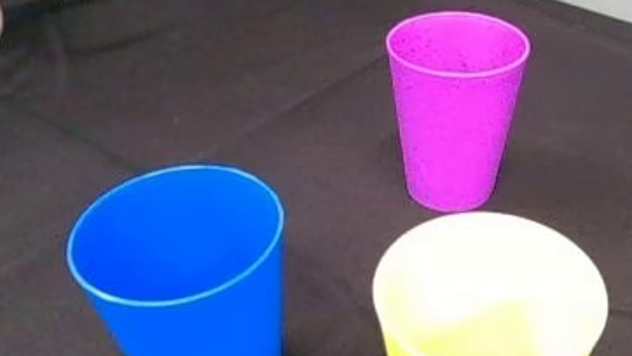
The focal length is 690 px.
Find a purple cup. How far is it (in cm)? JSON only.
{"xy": [451, 105], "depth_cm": 29.3}
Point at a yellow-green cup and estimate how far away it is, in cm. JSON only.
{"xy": [491, 301], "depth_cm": 22.8}
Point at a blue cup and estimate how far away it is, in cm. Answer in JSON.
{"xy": [177, 253], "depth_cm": 24.7}
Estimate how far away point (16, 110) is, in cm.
41.0
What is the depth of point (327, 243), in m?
0.324
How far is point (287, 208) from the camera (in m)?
0.344
